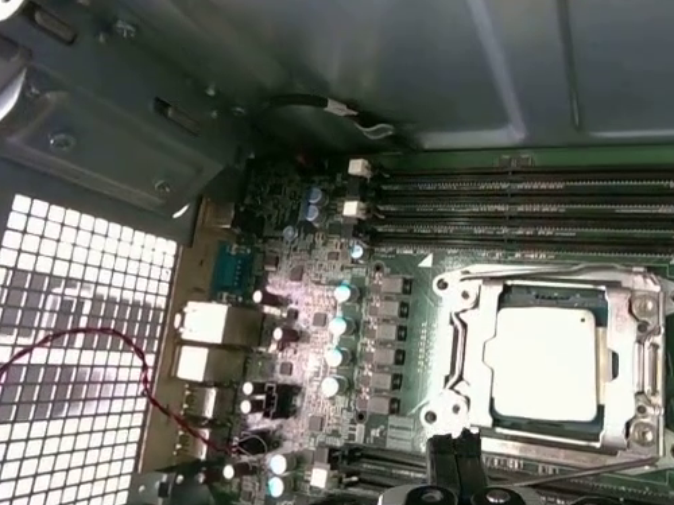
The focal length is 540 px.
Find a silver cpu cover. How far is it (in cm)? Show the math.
Location: (541, 372)
Opposite edges: (554, 462), (572, 265)
Size in the image = √((572 − 554)² + (462 − 265)²) = 198 px
True size ≈ 7.6 cm
Distance = focal length × true size ÷ size in the image = 540 × 7.6 ÷ 198 = 20.7 cm
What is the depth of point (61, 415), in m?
0.192
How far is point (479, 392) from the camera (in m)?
0.211
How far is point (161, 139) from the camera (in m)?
0.201
